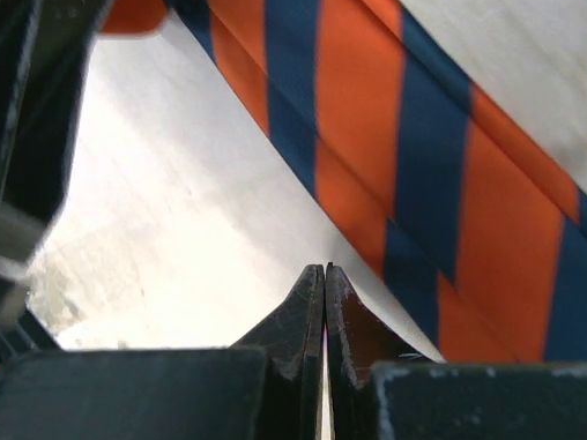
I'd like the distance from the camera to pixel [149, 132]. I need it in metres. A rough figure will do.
approx. 0.20 m
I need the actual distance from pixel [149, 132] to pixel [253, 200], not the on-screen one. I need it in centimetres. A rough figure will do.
approx. 6 cm
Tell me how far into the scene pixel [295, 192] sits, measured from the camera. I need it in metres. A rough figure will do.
approx. 0.16 m
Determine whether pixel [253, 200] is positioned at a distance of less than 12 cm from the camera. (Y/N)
N
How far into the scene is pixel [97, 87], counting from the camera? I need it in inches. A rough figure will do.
approx. 8 in
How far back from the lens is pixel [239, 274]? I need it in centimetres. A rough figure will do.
approx. 19 cm
